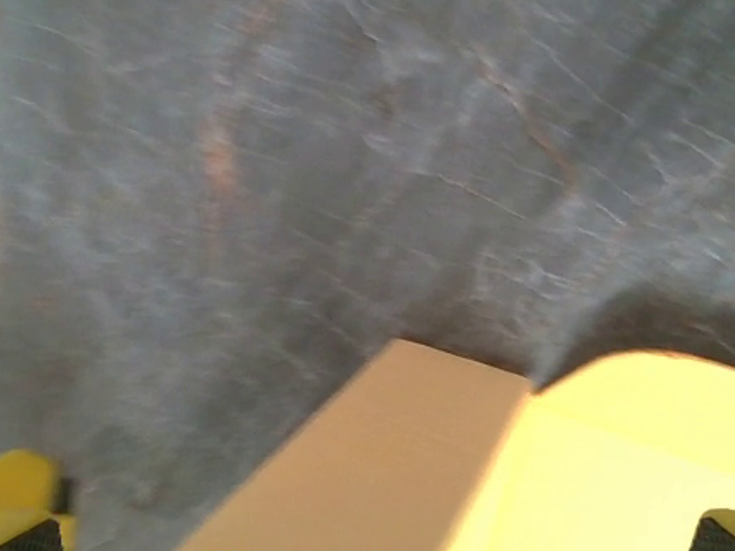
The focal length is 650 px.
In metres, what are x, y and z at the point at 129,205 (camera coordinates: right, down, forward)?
(-0.079, -0.023, 0.215)

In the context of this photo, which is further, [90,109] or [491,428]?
[90,109]

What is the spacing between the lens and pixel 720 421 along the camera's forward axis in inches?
6.15

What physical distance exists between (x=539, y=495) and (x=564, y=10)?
0.131 meters

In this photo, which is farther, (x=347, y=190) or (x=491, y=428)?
(x=347, y=190)

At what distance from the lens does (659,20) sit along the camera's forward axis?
133 millimetres

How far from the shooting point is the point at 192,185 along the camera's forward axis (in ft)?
0.659

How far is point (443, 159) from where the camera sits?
0.163 m

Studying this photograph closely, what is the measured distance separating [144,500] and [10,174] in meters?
0.144

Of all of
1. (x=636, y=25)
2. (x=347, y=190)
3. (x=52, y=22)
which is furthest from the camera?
(x=52, y=22)

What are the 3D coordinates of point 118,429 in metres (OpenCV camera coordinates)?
(-0.103, 0.064, 0.264)

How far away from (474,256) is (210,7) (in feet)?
0.320

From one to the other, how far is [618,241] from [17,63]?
0.637 ft

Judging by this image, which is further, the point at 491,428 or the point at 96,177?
the point at 96,177

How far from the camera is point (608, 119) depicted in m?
0.144

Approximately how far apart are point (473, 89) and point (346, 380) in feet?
0.318

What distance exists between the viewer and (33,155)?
22.5 centimetres

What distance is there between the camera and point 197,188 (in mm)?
200

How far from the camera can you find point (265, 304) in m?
0.206

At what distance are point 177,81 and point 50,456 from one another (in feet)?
0.645

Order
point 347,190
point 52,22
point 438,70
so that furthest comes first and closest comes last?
point 52,22 → point 347,190 → point 438,70

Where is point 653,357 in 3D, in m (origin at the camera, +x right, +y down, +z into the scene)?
(0.070, 0.020, 0.158)

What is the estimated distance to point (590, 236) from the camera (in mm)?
155
